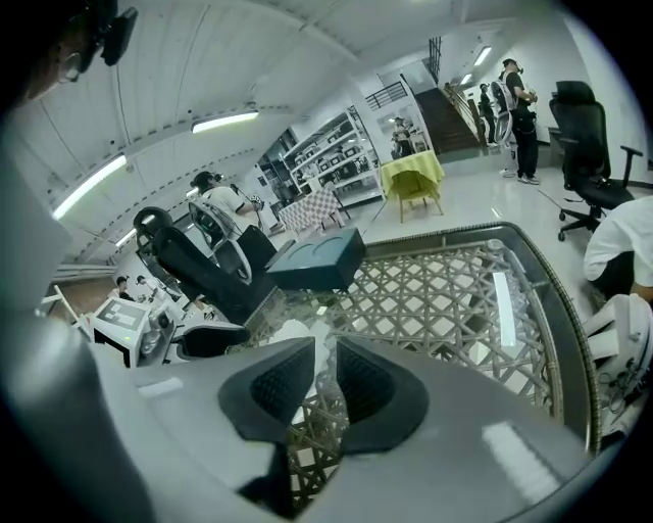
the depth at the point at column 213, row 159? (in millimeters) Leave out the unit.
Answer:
2952
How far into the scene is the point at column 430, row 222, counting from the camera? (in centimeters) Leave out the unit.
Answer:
152.3
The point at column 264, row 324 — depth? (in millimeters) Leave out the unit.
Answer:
368
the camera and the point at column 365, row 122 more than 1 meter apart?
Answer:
Yes
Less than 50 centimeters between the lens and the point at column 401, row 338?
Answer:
Yes
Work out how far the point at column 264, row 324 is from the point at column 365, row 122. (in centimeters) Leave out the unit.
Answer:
366.2
